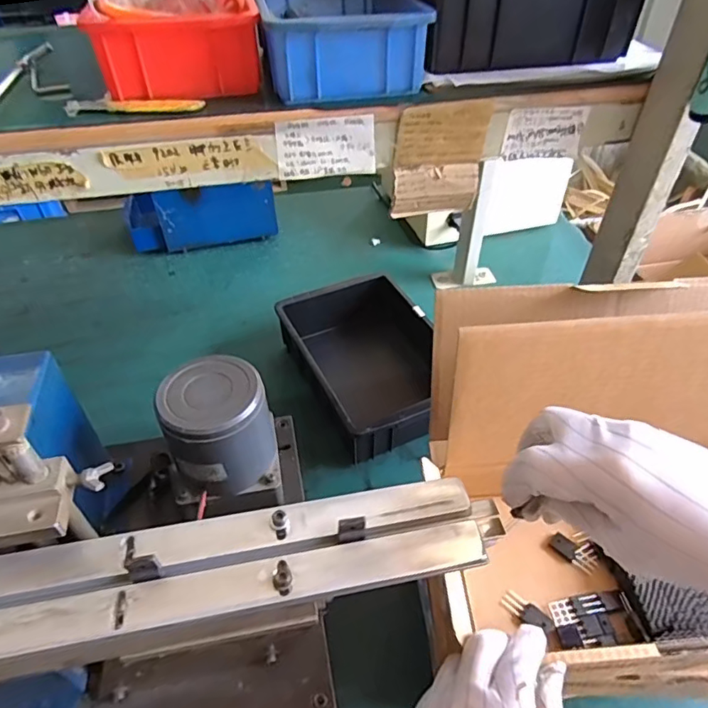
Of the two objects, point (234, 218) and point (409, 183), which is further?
point (234, 218)

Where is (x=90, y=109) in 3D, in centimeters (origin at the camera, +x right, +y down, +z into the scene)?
(-20.7, -19.3, 42.2)

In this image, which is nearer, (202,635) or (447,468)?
(202,635)

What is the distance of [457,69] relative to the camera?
1.518 ft

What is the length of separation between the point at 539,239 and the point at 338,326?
54.3 centimetres

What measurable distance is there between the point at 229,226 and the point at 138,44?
2.237ft

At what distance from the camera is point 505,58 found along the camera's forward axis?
46.6 cm

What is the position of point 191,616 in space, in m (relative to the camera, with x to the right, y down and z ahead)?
(-0.084, 0.136, 0.274)

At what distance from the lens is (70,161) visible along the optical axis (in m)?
0.421

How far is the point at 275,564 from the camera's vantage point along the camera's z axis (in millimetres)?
291

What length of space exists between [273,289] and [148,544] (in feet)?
2.452

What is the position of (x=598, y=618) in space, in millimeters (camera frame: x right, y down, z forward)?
(190, 205, 402)

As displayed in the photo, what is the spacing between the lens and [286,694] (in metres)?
0.355

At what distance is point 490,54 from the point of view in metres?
0.462

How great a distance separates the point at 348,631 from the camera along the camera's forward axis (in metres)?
0.613

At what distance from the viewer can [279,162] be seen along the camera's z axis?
452 millimetres

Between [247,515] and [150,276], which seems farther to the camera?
[150,276]

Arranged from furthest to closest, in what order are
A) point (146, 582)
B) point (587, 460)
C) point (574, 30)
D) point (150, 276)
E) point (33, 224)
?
point (33, 224)
point (150, 276)
point (574, 30)
point (146, 582)
point (587, 460)

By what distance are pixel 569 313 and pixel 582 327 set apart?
81 mm

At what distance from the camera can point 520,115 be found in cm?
46.7

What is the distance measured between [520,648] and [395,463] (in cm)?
38.2

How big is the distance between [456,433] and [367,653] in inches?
13.26

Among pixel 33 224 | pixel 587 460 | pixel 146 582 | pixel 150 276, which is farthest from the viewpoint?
pixel 33 224
